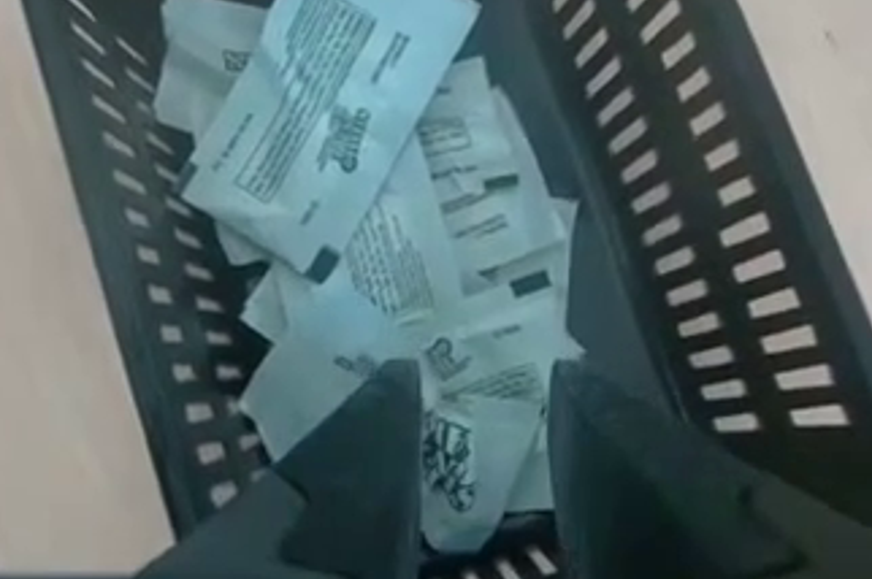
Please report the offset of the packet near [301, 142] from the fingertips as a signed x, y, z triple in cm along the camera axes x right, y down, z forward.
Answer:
(-2.8, -4.5, 6.5)
